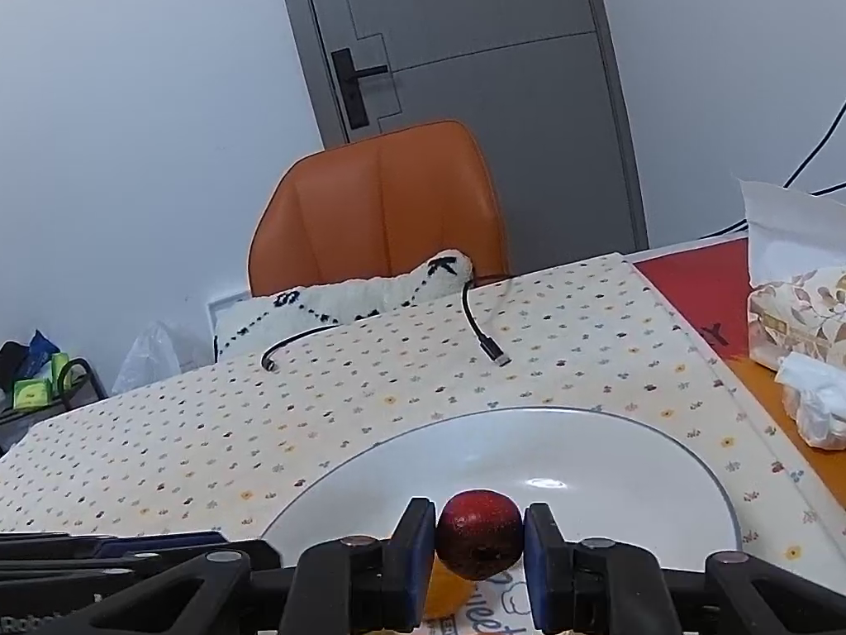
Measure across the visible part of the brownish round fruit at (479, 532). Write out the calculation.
Real span ≈ 2.0 cm
Endpoints: (479, 490), (479, 580)
Apparent span = 580 − 490 = 90 px
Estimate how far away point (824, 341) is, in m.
0.306
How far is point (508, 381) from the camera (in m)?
0.428
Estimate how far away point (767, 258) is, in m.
0.337
